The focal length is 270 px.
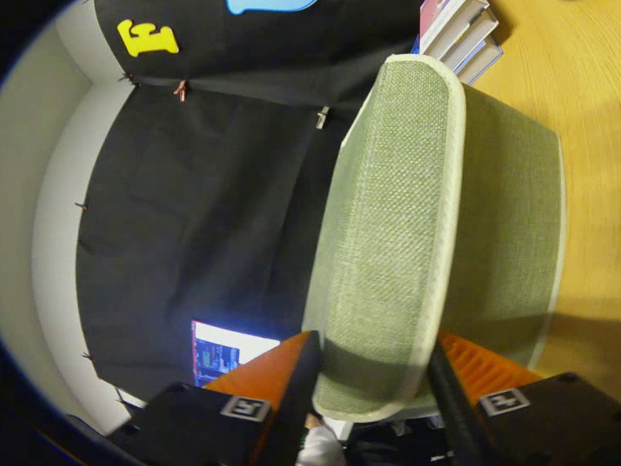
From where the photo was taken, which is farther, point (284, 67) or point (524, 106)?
point (284, 67)

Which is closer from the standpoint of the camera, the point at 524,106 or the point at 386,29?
the point at 524,106

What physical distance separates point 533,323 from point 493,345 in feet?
0.144

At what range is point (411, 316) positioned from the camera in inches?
4.39

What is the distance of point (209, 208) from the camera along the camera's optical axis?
42.78 inches

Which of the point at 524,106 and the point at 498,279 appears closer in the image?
the point at 498,279

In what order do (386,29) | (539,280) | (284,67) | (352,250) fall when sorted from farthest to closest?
(284,67) → (386,29) → (539,280) → (352,250)

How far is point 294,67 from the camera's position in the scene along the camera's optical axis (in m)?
0.852

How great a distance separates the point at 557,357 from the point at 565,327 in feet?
0.102

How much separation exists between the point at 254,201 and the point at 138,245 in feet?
1.984

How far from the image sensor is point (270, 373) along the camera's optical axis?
0.100m

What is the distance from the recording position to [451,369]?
0.089 metres

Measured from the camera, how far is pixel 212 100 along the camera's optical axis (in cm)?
108.5

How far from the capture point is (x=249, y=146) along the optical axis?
42.91 inches

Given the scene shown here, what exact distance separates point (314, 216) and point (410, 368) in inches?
38.99

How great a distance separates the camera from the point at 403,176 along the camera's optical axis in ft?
0.385

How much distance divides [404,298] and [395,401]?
66 mm

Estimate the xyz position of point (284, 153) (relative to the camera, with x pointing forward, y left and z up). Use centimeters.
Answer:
(109.0, 11.6, 37.1)

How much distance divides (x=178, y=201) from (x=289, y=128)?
59.0 cm

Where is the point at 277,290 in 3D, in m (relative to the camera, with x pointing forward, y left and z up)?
(1.077, 0.138, -0.259)

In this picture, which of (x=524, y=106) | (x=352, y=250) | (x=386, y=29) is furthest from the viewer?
(x=386, y=29)

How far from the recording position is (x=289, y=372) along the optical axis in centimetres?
10.1

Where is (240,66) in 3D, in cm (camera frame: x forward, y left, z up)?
(87.5, 32.0, 72.9)
